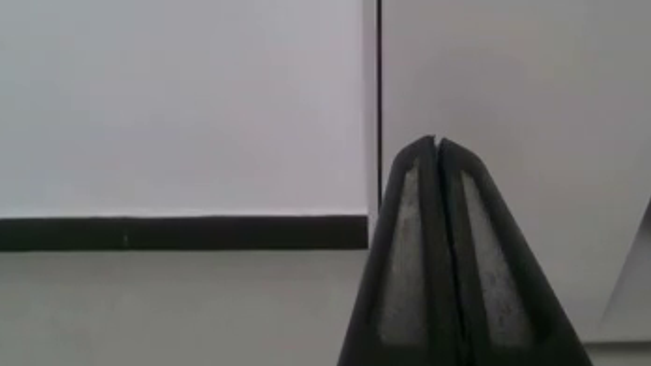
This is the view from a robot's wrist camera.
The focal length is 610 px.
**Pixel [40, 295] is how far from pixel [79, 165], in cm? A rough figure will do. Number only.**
19

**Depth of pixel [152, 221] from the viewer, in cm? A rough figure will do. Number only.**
86

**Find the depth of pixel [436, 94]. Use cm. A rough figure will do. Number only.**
40

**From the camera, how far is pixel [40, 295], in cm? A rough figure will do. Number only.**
86

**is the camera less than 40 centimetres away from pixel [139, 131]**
Nope.

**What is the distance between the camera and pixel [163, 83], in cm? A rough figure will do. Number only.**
72

